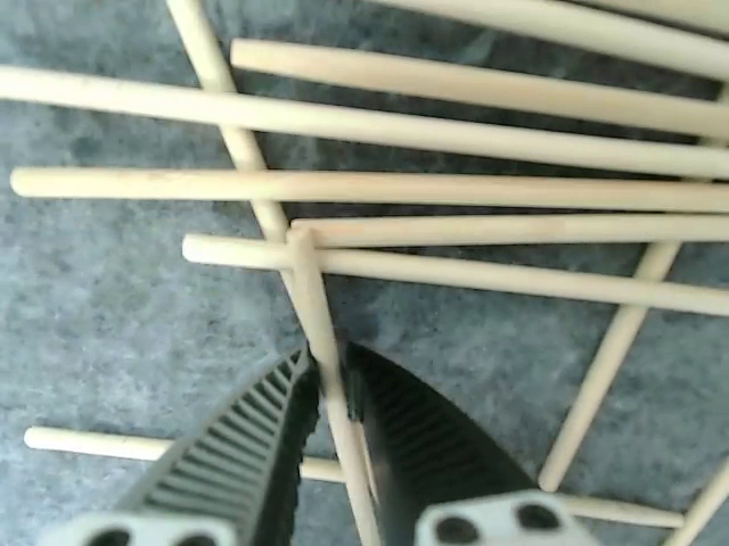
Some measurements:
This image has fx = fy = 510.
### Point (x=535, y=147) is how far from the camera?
about 9.7 cm

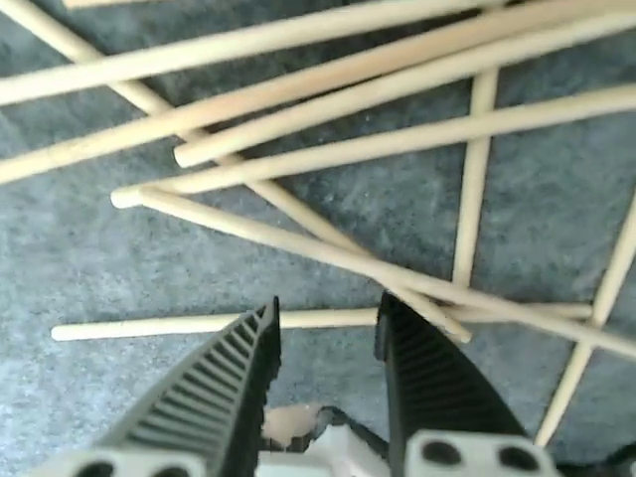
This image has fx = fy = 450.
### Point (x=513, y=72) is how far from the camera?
about 11.5 cm

